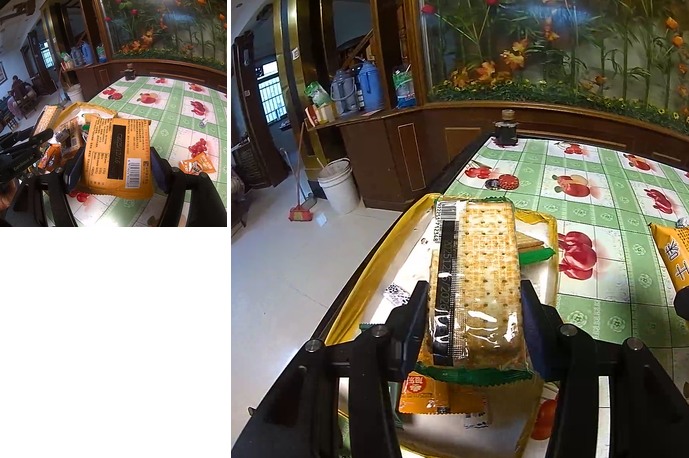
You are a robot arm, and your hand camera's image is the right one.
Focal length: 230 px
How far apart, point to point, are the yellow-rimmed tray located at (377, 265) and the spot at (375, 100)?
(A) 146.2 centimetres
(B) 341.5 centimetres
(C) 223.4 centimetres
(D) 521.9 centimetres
(A) 146.2 centimetres
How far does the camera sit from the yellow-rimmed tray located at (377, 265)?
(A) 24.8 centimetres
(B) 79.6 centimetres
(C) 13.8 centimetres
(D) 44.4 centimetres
(A) 24.8 centimetres
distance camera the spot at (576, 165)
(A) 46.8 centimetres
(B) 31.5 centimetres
(A) 46.8 centimetres
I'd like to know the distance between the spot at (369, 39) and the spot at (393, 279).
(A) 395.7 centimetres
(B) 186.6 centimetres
(B) 186.6 centimetres
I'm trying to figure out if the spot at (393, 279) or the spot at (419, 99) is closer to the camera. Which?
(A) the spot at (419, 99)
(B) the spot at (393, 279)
(B) the spot at (393, 279)
